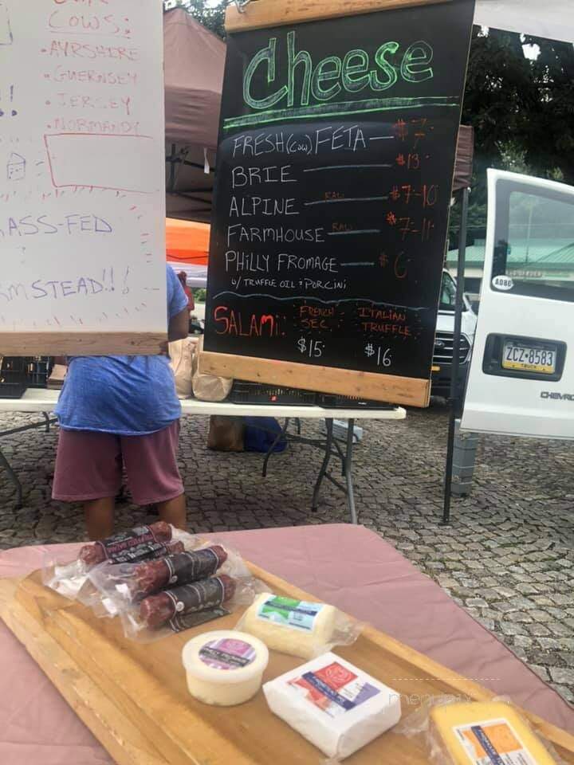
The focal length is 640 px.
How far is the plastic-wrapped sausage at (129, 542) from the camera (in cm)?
155.3
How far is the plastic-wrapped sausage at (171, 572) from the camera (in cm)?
142.2
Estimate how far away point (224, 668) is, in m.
1.102
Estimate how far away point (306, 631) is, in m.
1.270
